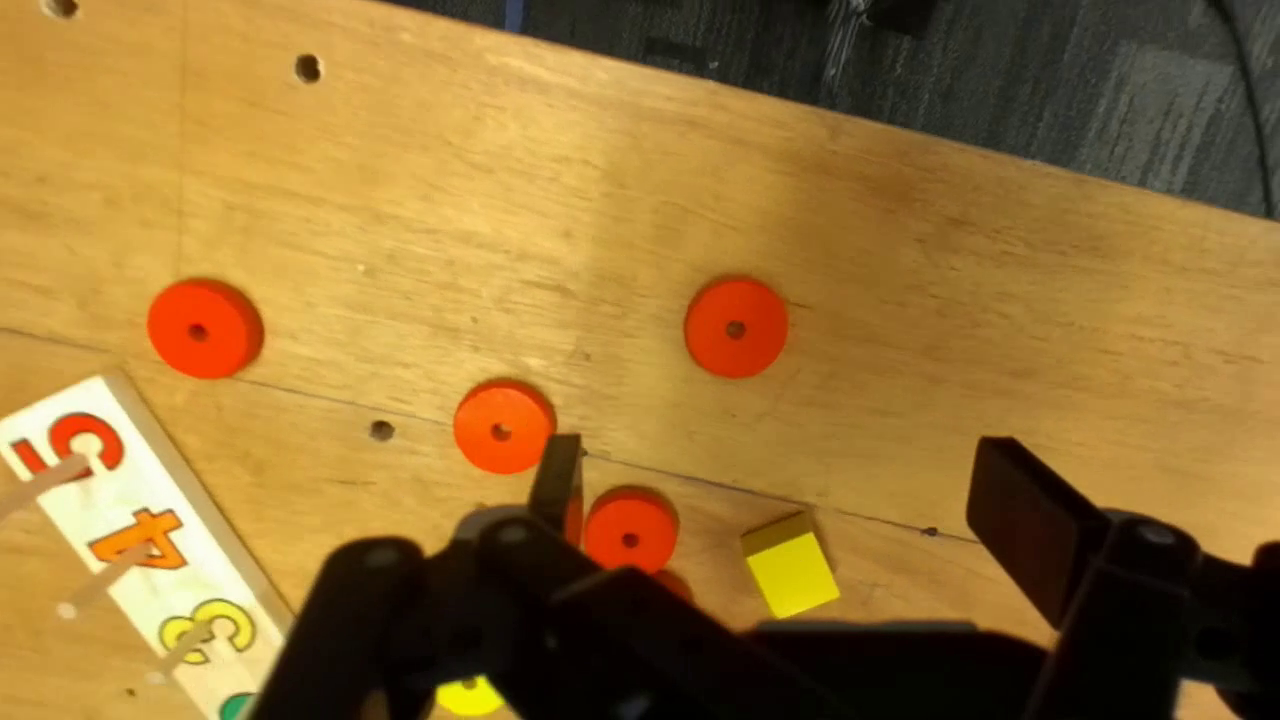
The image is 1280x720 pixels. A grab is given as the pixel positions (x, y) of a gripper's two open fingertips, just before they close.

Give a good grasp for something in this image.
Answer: [[162, 254], [255, 396]]

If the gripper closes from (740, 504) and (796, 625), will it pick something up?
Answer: Yes

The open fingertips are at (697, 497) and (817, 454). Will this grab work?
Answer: No

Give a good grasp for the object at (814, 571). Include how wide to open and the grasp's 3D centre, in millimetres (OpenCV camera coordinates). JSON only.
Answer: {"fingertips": [[730, 581], [846, 536]], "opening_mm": 50, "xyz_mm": [58, 78, 294]}

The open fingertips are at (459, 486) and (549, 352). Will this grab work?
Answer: Yes

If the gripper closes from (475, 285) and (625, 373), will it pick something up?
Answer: No

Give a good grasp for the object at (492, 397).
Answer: [[416, 389], [588, 455]]

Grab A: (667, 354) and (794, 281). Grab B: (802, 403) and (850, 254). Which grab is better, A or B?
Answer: A

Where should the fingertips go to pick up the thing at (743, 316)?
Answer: [[658, 351], [812, 291]]

